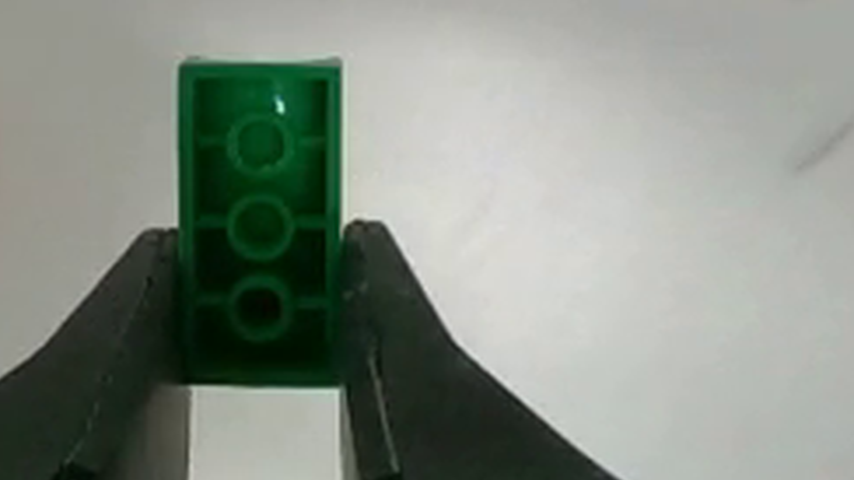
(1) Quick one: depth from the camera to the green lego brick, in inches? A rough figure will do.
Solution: 5 inches
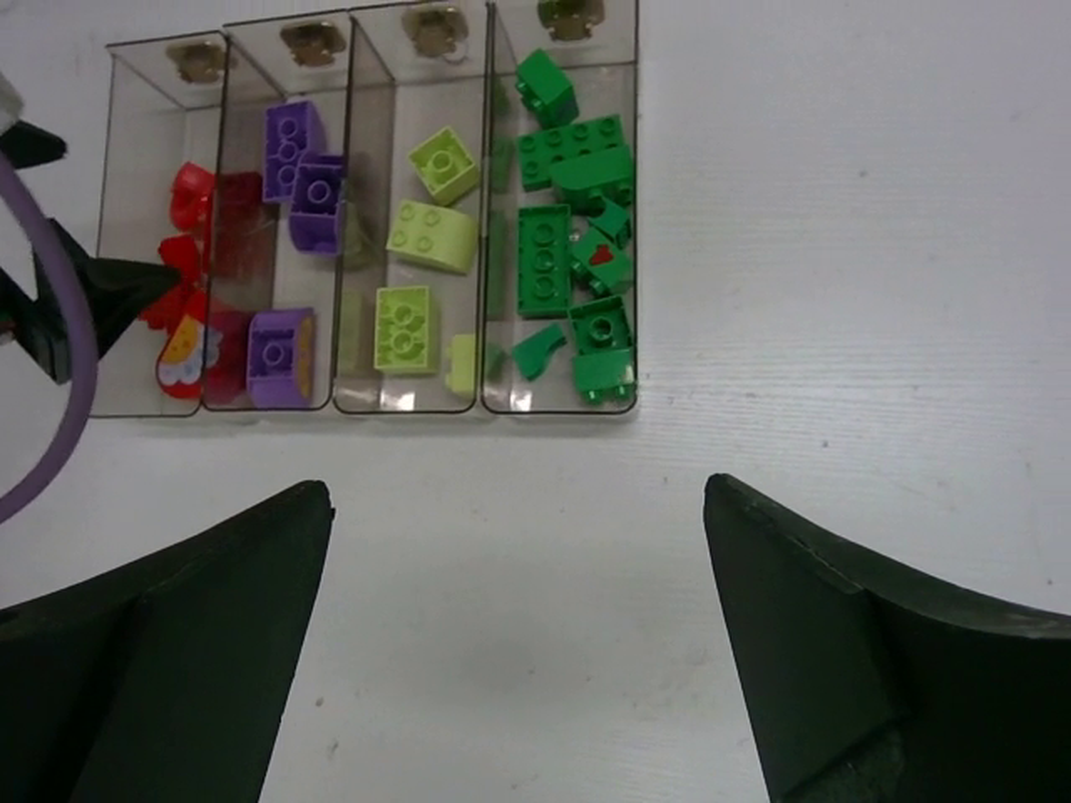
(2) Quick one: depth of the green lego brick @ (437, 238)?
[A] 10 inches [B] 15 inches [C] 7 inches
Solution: B
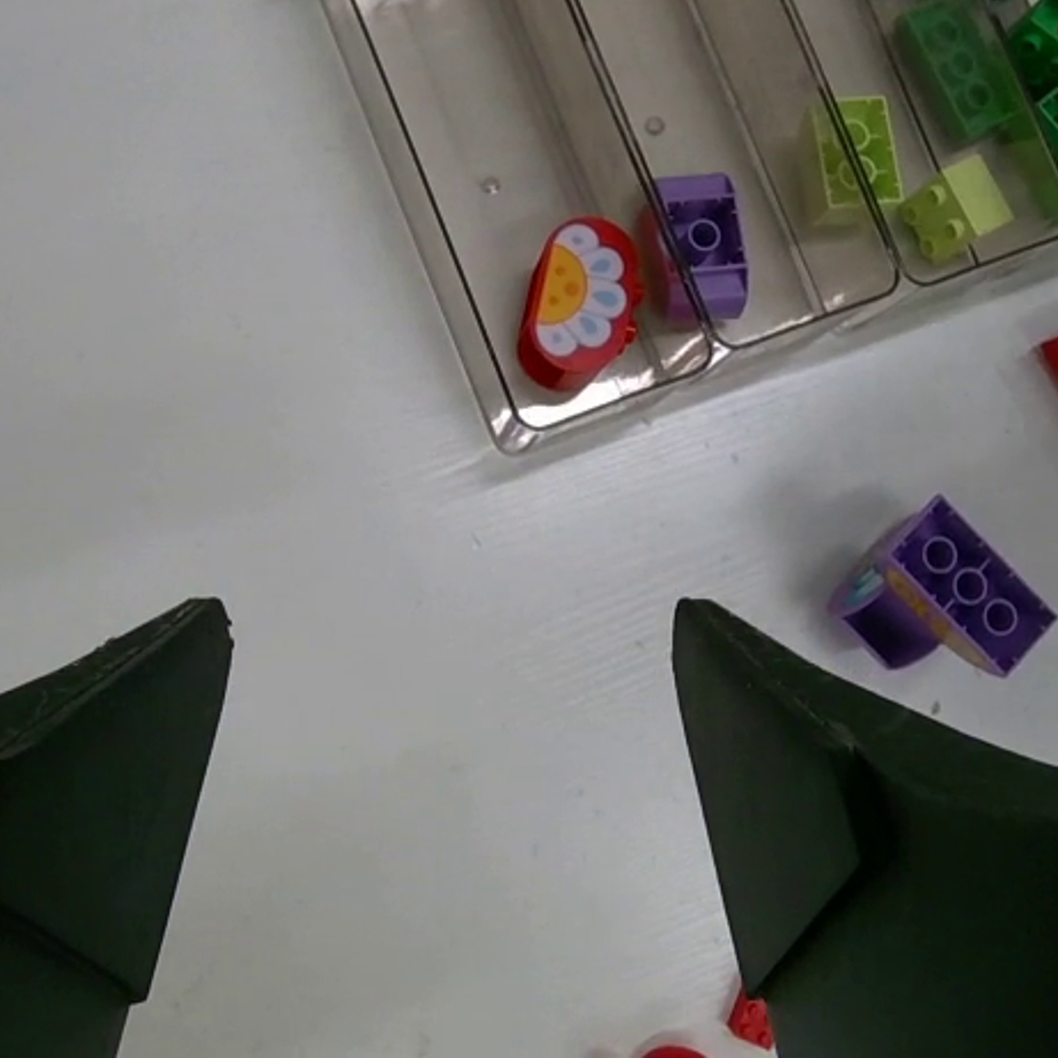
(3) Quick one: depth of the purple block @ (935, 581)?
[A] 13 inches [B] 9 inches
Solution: A
